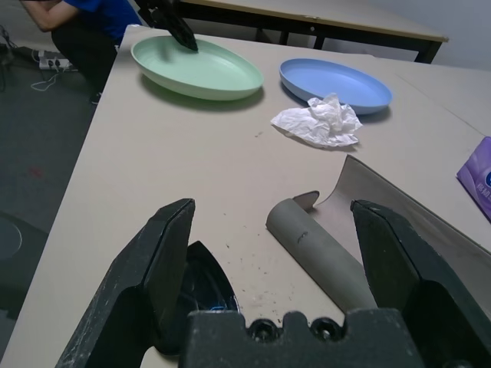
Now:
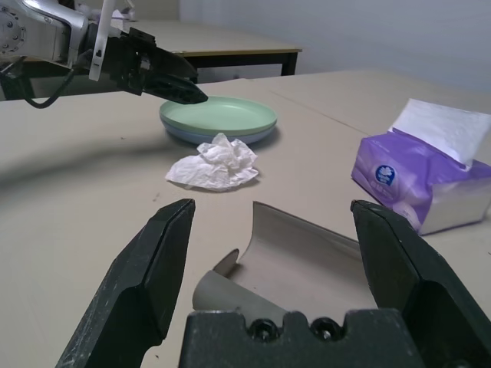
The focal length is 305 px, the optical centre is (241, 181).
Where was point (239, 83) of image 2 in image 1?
[364, 58]
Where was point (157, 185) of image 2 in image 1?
[261, 125]
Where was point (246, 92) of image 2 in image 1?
[369, 68]
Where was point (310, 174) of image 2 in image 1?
[411, 159]
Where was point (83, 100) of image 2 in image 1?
[215, 41]
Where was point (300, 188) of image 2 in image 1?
[395, 168]
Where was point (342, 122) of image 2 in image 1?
[468, 122]
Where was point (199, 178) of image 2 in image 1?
[300, 128]
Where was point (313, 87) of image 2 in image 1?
[446, 80]
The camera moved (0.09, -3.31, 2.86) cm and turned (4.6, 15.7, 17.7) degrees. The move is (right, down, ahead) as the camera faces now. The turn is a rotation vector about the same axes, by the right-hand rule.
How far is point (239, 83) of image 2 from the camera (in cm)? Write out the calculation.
Same point in image 1: (364, 58)
Lens distortion: small
With the camera's turn undone = (364, 58) rotated by (-4.6, -15.7, -17.7) degrees = (238, 74)
Disparity in y = 74 - 83 = -9 px, too small to triangulate
Depth by eye: about 78.0 cm
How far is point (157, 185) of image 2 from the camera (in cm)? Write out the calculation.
Same point in image 1: (261, 125)
Lens distortion: small
With the camera's turn undone = (261, 125) rotated by (-4.6, -15.7, -17.7) degrees = (163, 158)
Disparity in y = 158 - 185 = -27 px
Pixels from centre = 158 - 181 = -23 px
Depth = (focal length * move down - pixels from centre * move ahead) / disparity = (305 * (-3.31) - (-23) * 2.86) / (-27) = (-1009.55 - (-65.78)) / (-27) = -943.77 / (-27) = 35.0 cm
